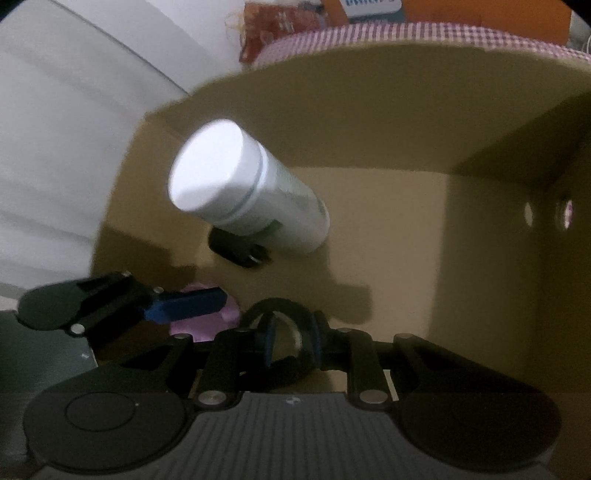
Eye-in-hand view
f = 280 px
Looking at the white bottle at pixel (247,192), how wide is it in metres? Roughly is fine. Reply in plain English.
The breadth of the white bottle at pixel (247,192) is about 0.04 m.
